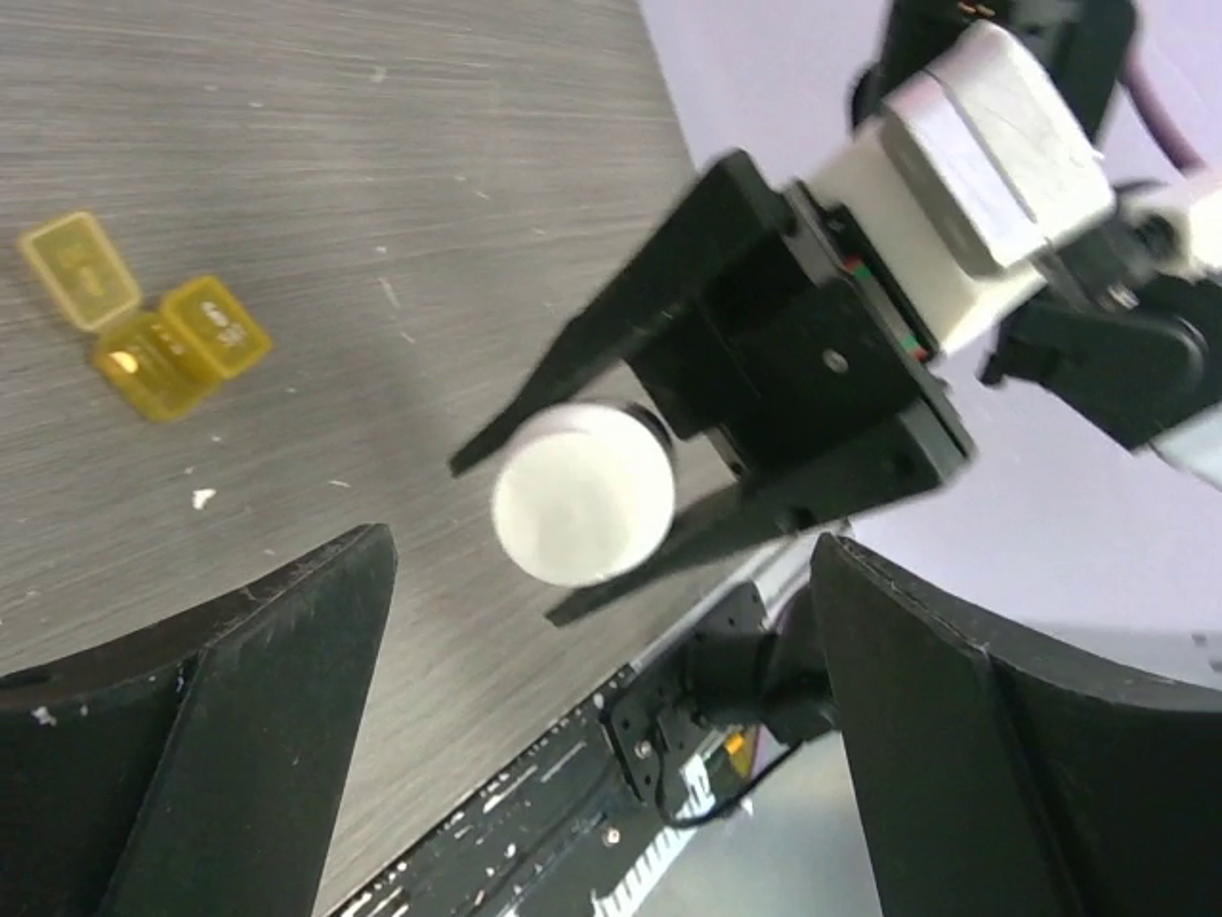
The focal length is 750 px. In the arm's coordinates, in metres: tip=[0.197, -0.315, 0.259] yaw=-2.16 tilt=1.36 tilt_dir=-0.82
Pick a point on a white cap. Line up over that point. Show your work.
White cap: at (583, 495)
Spot straight below the gripper: (167, 644)
Gap right in the picture ≈ 0.018 m
Gap up in the picture ≈ 0.020 m
Picture right, in the arm's axes = (cos(yaw), sin(yaw)) = (cos(-2.16), sin(-2.16)) = (-0.556, -0.831)
Picture up, in the arm's axes = (-sin(yaw), cos(yaw)) = (0.831, -0.556)
Move = gap right × picture right + gap up × picture up = 0.018 × (-0.556, -0.831) + 0.020 × (0.831, -0.556) = (0.007, -0.026) m
New position = tip + move = (0.197, -0.315) + (0.007, -0.026) = (0.204, -0.341) m
Distance to move = √(0.007² + (-0.026)²) = 0.027 m
Lined up before moving (within 0.02 m)? 0.027 ≥ 0.02, so no
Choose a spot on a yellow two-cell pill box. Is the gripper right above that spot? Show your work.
Yellow two-cell pill box: at (69, 253)
Spot straight below the gripper: (167, 644)
Gap right in the picture ≈ -0.074 m
Gap up in the picture ≈ 0.132 m
Picture right, in the arm's axes = (cos(yaw), sin(yaw)) = (cos(-2.16), sin(-2.16)) = (-0.556, -0.831)
Picture up, in the arm's axes = (-sin(yaw), cos(yaw)) = (0.831, -0.556)
Move = gap right × picture right + gap up × picture up = -0.074 × (-0.556, -0.831) + 0.132 × (0.831, -0.556) = (0.151, -0.012) m
New position = tip + move = (0.197, -0.315) + (0.151, -0.012) = (0.348, -0.327) m
Distance to move = √(0.151² + (-0.012)²) = 0.151 m
Lined up (within 0.02 m)? 0.151 ≥ 0.02, so no
